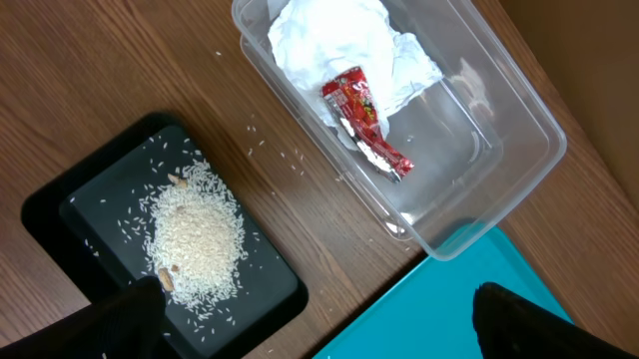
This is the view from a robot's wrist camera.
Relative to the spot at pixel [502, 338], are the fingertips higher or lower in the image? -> higher
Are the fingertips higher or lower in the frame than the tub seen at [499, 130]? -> lower
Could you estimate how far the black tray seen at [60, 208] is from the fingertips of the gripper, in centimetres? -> 39 centimetres
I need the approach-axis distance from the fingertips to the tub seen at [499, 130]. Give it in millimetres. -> 314 millimetres
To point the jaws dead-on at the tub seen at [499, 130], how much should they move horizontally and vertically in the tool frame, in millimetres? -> 219 millimetres to the right, then 46 millimetres down
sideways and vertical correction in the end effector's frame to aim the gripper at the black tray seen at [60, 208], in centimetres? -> 29 centimetres to the left, then 11 centimetres down
